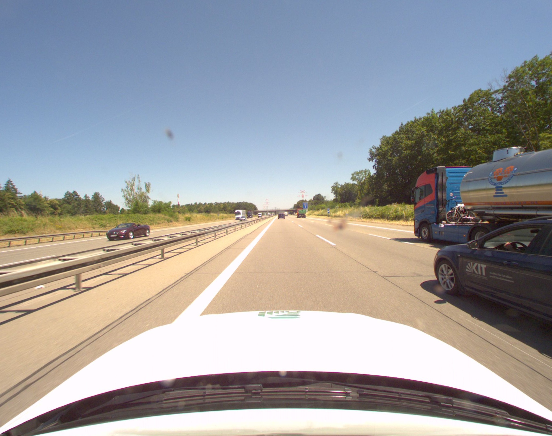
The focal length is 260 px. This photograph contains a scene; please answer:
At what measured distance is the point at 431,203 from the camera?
12739 millimetres

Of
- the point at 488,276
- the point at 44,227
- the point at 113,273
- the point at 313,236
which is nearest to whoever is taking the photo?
the point at 488,276

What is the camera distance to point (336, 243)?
13.0 m

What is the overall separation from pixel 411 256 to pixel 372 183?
64.5 metres

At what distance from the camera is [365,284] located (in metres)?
5.68

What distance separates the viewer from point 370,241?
13.5 meters

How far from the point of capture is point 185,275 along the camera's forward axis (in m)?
6.70

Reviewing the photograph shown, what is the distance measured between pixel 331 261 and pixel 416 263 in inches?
96.7

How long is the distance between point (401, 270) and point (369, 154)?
218 ft

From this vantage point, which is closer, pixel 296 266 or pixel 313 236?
pixel 296 266

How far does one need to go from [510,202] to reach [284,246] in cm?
844

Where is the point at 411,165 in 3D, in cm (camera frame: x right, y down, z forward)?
(2459, -932, 4738)

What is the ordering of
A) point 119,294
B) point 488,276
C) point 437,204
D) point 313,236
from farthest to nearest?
point 313,236
point 437,204
point 119,294
point 488,276

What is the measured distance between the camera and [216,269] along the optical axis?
24.4 ft

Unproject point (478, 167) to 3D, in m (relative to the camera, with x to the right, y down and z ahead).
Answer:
(8.93, -2.18, 11.53)

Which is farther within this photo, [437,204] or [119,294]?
[437,204]

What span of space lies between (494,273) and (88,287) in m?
7.56

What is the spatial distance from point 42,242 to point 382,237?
29732 mm

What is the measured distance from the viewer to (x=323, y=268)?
7.21 m

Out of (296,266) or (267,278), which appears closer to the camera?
(267,278)

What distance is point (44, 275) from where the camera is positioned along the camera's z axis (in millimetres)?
4488

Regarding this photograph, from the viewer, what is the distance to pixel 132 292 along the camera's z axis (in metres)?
5.33

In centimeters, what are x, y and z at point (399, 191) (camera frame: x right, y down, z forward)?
(3276, -691, 6962)
